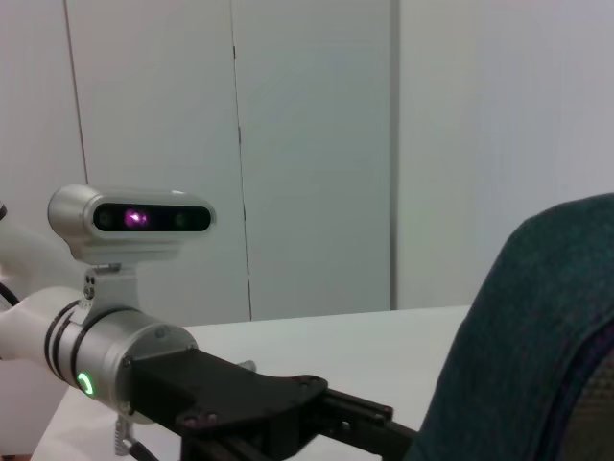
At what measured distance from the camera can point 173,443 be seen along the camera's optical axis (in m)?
0.47

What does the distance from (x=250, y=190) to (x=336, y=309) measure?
0.36 metres

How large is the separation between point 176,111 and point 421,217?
58.3 centimetres

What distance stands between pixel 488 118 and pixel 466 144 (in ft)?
0.28

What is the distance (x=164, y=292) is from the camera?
138.1 cm

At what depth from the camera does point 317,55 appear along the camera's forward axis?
1260 mm

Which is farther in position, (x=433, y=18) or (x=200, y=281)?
(x=200, y=281)

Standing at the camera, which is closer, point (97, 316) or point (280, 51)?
point (97, 316)

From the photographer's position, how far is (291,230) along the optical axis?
135.7cm

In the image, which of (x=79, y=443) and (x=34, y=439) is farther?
(x=34, y=439)

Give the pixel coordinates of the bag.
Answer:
(537, 335)

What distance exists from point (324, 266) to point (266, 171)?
10.45 inches

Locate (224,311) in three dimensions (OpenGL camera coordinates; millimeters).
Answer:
(-216, -192, -1403)

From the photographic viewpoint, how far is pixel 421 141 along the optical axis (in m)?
1.14

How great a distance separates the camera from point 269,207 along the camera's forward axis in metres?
1.34

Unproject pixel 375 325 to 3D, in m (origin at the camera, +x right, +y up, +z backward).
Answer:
(0.077, -0.115, -0.719)

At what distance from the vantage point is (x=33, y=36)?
4.044ft

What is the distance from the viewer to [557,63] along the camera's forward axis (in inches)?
26.31
